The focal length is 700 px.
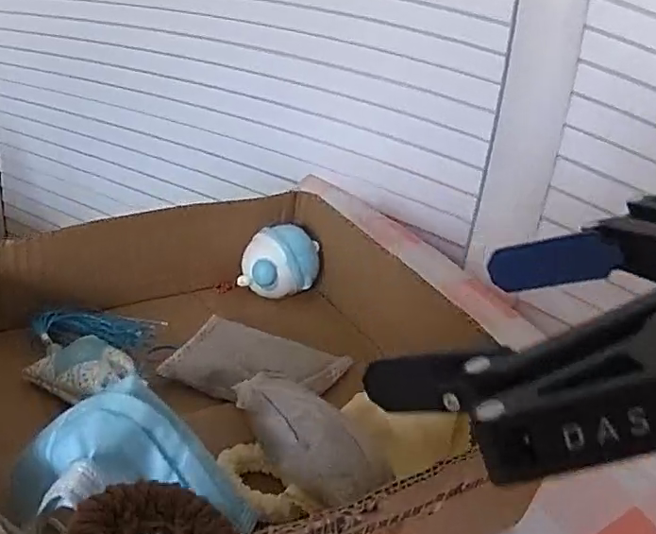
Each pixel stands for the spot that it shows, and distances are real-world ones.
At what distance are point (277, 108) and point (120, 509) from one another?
572 mm

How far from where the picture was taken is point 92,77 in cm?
79.3

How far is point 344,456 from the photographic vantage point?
29.9cm

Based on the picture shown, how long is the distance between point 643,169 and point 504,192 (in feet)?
0.37

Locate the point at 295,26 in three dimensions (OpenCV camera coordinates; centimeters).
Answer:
(-2.0, -22.3, 62.8)

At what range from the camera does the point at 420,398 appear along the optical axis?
0.643ft

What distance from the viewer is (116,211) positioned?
86.2cm

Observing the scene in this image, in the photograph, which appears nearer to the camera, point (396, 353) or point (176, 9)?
point (396, 353)

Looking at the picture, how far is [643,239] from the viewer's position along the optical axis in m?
0.23

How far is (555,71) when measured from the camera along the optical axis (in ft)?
1.57

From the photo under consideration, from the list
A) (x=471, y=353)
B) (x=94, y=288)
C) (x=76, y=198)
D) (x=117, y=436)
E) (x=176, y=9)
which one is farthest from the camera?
(x=76, y=198)

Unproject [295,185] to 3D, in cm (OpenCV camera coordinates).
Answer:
(-3.0, -8.1, 69.8)

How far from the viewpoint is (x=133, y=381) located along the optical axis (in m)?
0.25

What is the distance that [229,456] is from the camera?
1.027 ft

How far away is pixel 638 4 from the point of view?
0.43 metres

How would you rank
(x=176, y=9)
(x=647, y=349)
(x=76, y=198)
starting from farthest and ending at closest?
(x=76, y=198) > (x=176, y=9) > (x=647, y=349)

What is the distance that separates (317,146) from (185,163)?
17.9cm

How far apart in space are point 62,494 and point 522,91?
42.6 centimetres

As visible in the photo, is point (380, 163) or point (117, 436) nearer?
point (117, 436)

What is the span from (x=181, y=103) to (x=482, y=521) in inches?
22.32

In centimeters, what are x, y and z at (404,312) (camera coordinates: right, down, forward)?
(4.4, 2.5, 40.5)

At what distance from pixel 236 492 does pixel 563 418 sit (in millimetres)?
169

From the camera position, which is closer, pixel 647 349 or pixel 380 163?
pixel 647 349
